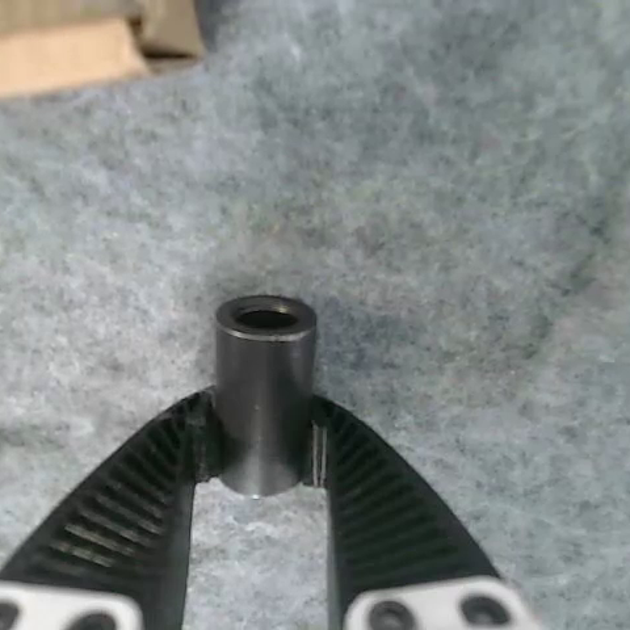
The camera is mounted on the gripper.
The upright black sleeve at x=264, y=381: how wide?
18 mm
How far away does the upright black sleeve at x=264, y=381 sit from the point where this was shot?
102 mm
